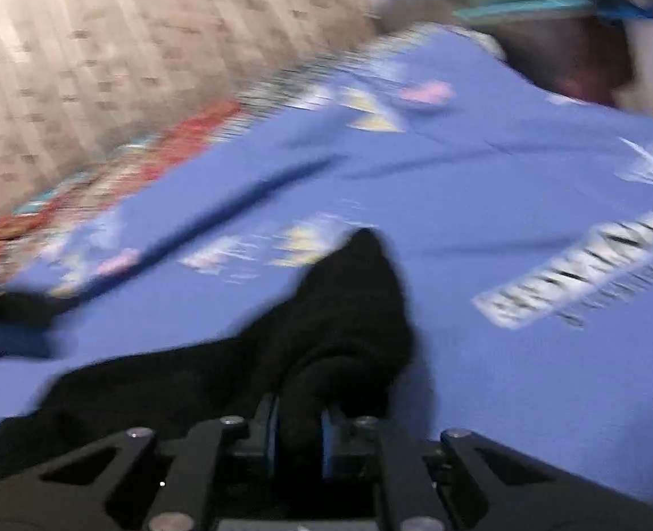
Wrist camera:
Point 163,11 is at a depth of 118.0 centimeters.
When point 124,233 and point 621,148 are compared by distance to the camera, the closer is point 621,148.
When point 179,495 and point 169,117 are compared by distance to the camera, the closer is point 179,495.
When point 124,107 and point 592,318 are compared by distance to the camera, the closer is point 592,318.
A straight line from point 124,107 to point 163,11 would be 37.0 centimeters long.
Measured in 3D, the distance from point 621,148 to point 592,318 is 23.4 centimeters.
